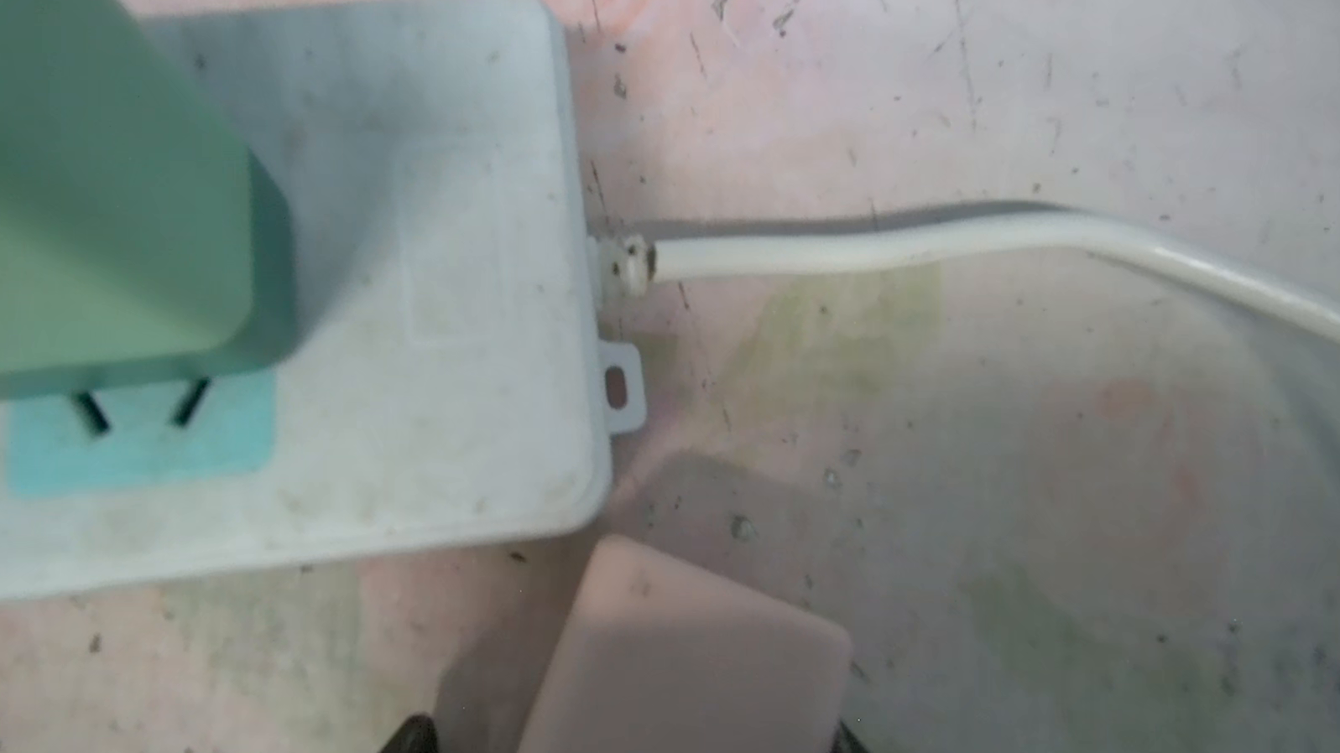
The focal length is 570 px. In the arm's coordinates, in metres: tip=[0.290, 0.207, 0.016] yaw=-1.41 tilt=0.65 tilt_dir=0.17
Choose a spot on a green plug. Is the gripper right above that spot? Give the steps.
Green plug: pixel (12, 153)
Spot straight below the gripper: (605, 742)
Error right in the picture ≈ -0.038 m
Error up in the picture ≈ 0.056 m
Picture right, in the arm's axes = (cos(yaw), sin(yaw)) = (cos(-1.41), sin(-1.41)) = (0.160, -0.987)
Picture up, in the arm's axes = (-sin(yaw), cos(yaw)) = (0.987, 0.160)
Move = error right × picture right + error up × picture up = -0.038 × (0.160, -0.987) + 0.056 × (0.987, 0.160) = (0.049, 0.046) m
New position = tip + move = (0.290, 0.207) + (0.049, 0.046) = (0.339, 0.253) m
Distance to move = √(0.049² + 0.046²) = 0.067 m
Lined up (within 0.02 m)? 0.067 ≥ 0.02, so no
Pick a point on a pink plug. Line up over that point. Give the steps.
Pink plug: pixel (683, 693)
Spot straight below the gripper: (605, 742)
Error right in the picture ≈ 0.011 m
Error up in the picture ≈ 0.012 m
Picture right, in the arm's axes = (cos(yaw), sin(yaw)) = (cos(-1.41), sin(-1.41)) = (0.160, -0.987)
Picture up, in the arm's axes = (-sin(yaw), cos(yaw)) = (0.987, 0.160)
Move = error right × picture right + error up × picture up = 0.011 × (0.160, -0.987) + 0.012 × (0.987, 0.160) = (0.014, -0.009) m
New position = tip + move = (0.290, 0.207) + (0.014, -0.009) = (0.304, 0.198) m
Distance to move = √(0.014² + (-0.009)²) = 0.017 m
Lined up to begin with (within 0.02 m)? 0.017 < 0.02, so yes
